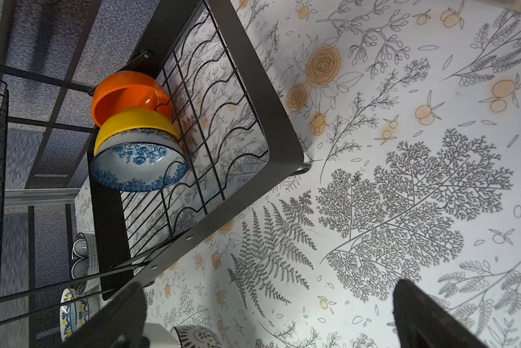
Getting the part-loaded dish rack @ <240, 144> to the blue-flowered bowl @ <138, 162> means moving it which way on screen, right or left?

Left

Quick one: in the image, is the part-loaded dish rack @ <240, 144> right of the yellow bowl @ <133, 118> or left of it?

Right

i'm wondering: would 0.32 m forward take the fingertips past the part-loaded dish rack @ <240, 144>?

Yes

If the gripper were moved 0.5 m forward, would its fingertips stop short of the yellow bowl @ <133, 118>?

No

